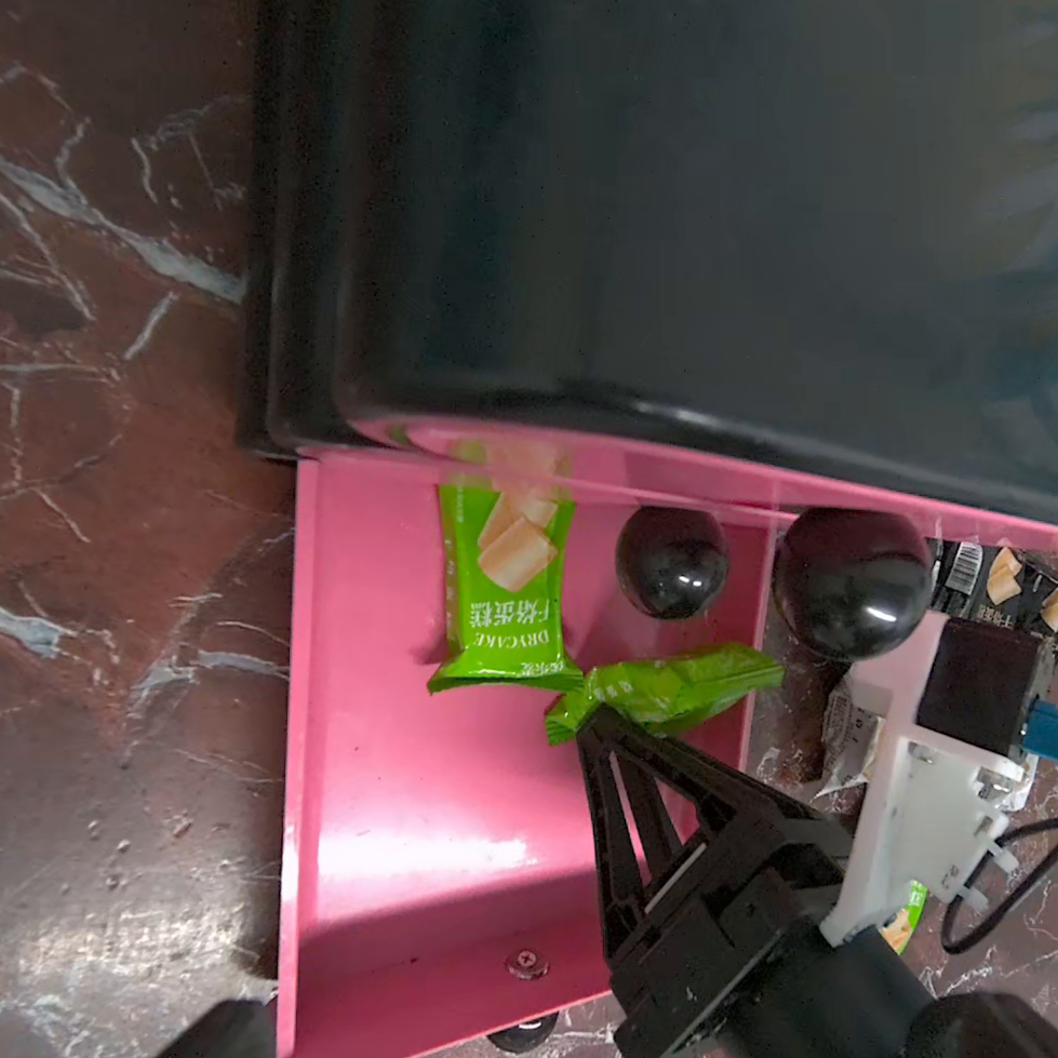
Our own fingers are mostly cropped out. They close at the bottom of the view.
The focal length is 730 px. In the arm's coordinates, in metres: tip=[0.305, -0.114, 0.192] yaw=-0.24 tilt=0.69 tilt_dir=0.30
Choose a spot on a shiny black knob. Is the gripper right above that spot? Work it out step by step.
Shiny black knob: pixel (669, 548)
Spot straight below the gripper: (311, 727)
Error right in the image ≈ 0.067 m
Error up in the image ≈ 0.054 m
Image right, in the arm's axes = (cos(yaw), sin(yaw)) = (cos(-0.24), sin(-0.24)) = (0.971, -0.238)
Image up, in the arm's axes = (-sin(yaw), cos(yaw)) = (0.238, 0.971)
Move = error right × image right + error up × image up = 0.067 × (0.971, -0.238) + 0.054 × (0.238, 0.971) = (0.078, 0.036) m
Target = tip + move = (0.305, -0.114) + (0.078, 0.036) = (0.383, -0.078) m
Distance to move = √(0.078² + 0.036²) = 0.086 m
Lined up (within 0.02 m)? 0.086 ≥ 0.02, so no
